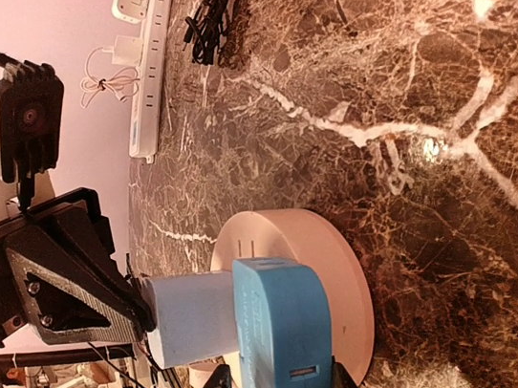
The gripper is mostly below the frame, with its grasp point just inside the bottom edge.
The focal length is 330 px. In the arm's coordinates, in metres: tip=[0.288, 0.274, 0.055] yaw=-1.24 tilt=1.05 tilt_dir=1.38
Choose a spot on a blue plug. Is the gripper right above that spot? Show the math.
Blue plug: pixel (282, 345)
Where the gripper would land: (351, 352)
Gap right in the picture ≈ 0.013 m (measured parallel to the ground, though from here the point appears left of the landing spot)
Gap up in the picture ≈ 0.018 m
Picture right, in the arm's axes = (cos(yaw), sin(yaw)) = (cos(-1.24), sin(-1.24)) = (0.325, -0.946)
Picture up, in the arm's axes = (-sin(yaw), cos(yaw)) = (0.946, 0.325)
Move = gap right * picture right + gap up * picture up = 0.013 * (0.325, -0.946) + 0.018 * (0.946, 0.325) = (0.021, -0.006) m
Target = tip + move = (0.288, 0.274) + (0.021, -0.006) = (0.309, 0.268) m
Distance to move = sqrt(0.021^2 + (-0.006)^2) = 0.022 m
Lined up (within 0.02 m)? 0.022 >= 0.02, so no
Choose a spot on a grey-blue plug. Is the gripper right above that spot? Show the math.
Grey-blue plug: pixel (191, 316)
Where the gripper would land: (351, 352)
Gap right in the picture ≈ -0.058 m
Gap up in the picture ≈ 0.005 m
Picture right, in the arm's axes = (cos(yaw), sin(yaw)) = (cos(-1.24), sin(-1.24)) = (0.325, -0.946)
Picture up, in the arm's axes = (-sin(yaw), cos(yaw)) = (0.946, 0.325)
Move = gap right * picture right + gap up * picture up = -0.058 * (0.325, -0.946) + 0.005 * (0.946, 0.325) = (-0.014, 0.056) m
Target = tip + move = (0.288, 0.274) + (-0.014, 0.056) = (0.274, 0.330) m
Distance to move = sqrt((-0.014)^2 + 0.056^2) = 0.058 m
Lined up (within 0.02 m)? 0.058 >= 0.02, so no
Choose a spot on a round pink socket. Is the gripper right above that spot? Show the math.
Round pink socket: pixel (336, 259)
Where the gripper would land: (351, 352)
Gap right in the picture ≈ -0.014 m
Gap up in the picture ≈ 0.033 m
Picture right, in the arm's axes = (cos(yaw), sin(yaw)) = (cos(-1.24), sin(-1.24)) = (0.325, -0.946)
Picture up, in the arm's axes = (-sin(yaw), cos(yaw)) = (0.946, 0.325)
Move = gap right * picture right + gap up * picture up = -0.014 * (0.325, -0.946) + 0.033 * (0.946, 0.325) = (0.027, 0.024) m
Target = tip + move = (0.288, 0.274) + (0.027, 0.024) = (0.315, 0.298) m
Distance to move = sqrt(0.027^2 + 0.024^2) = 0.036 m
Lined up (within 0.02 m)? 0.036 >= 0.02, so no
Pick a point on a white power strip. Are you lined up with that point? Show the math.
White power strip: pixel (148, 68)
Where the gripper would land: (351, 352)
Gap right in the picture ≈ -0.354 m
Gap up in the picture ≈ 0.251 m
Picture right, in the arm's axes = (cos(yaw), sin(yaw)) = (cos(-1.24), sin(-1.24)) = (0.325, -0.946)
Picture up, in the arm's axes = (-sin(yaw), cos(yaw)) = (0.946, 0.325)
Move = gap right * picture right + gap up * picture up = -0.354 * (0.325, -0.946) + 0.251 * (0.946, 0.325) = (0.122, 0.416) m
Target = tip + move = (0.288, 0.274) + (0.122, 0.416) = (0.410, 0.690) m
Distance to move = sqrt(0.122^2 + 0.416^2) = 0.434 m
Lined up (within 0.02 m)? 0.434 >= 0.02, so no
